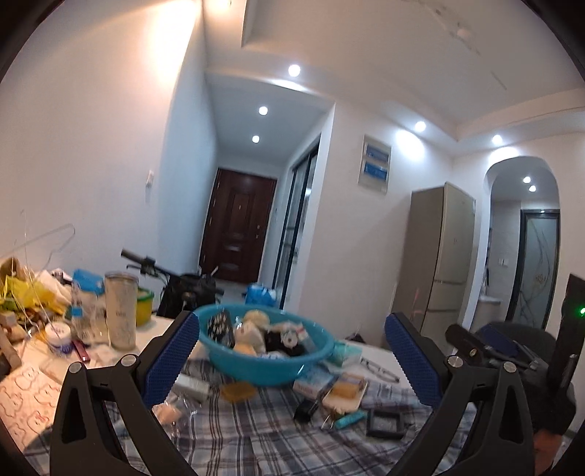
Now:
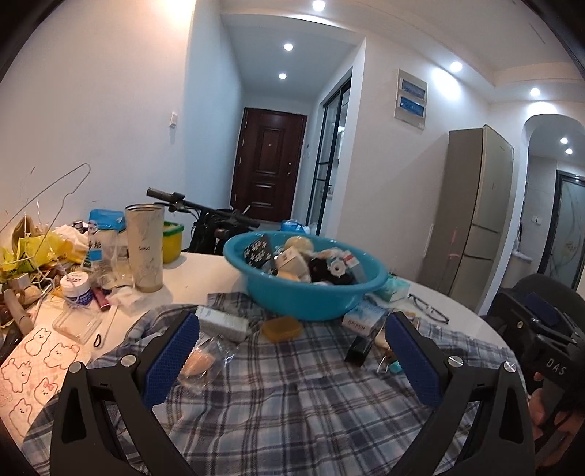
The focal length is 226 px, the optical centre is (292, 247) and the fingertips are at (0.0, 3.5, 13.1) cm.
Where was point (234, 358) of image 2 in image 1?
[198, 414]
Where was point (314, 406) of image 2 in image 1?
[265, 454]
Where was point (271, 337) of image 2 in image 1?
[229, 398]
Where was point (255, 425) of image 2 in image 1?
[215, 465]
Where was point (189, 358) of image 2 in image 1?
[161, 411]
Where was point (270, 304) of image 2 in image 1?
[228, 370]
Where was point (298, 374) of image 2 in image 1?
[251, 428]
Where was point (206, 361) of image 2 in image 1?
[174, 414]
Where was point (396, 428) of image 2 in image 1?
[339, 472]
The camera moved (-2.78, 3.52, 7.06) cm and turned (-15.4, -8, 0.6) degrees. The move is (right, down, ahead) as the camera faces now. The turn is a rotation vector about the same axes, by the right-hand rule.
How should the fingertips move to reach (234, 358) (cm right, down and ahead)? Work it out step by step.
In image 1: (198, 414)
Lens distortion: too large to triangulate
Estimated depth ≈ 27.6 cm
Right of the camera ≈ -7.9 cm
Down from the camera ≈ 15.3 cm
Offset = (right, down, depth) - fingertips = (-7.9, 15.3, 27.6) - (0.0, 3.5, 13.1) = (-7.9, 11.8, 14.5) cm
Between the fingers? no
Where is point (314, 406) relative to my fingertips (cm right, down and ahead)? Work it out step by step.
In image 1: (265, 454)
Lens distortion: too large to triangulate
Estimated depth ≈ 21.8 cm
Right of the camera ≈ 2.7 cm
Down from the camera ≈ 19.0 cm
Offset = (right, down, depth) - fingertips = (2.7, 19.0, 21.8) - (0.0, 3.5, 13.1) = (2.7, 15.5, 8.7) cm
Between the fingers? no
